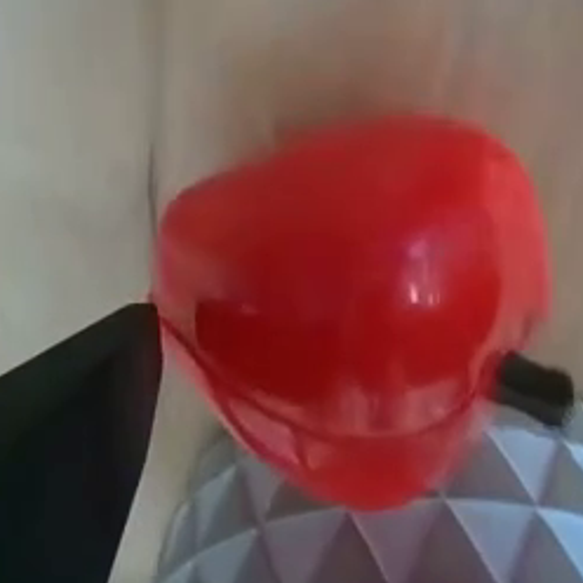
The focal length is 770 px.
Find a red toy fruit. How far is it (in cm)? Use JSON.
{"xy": [358, 304], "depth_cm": 9.5}
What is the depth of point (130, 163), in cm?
13.8
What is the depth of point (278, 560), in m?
0.13
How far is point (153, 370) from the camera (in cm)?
10.1
